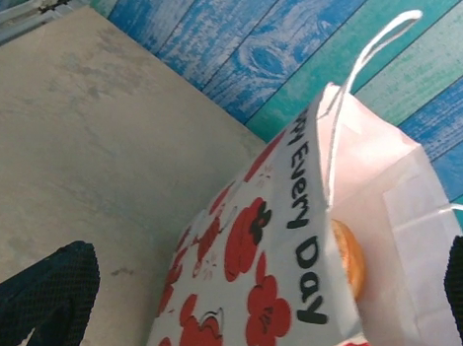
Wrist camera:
Measured from the fingertips, the bag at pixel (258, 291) is 13.4 cm away.
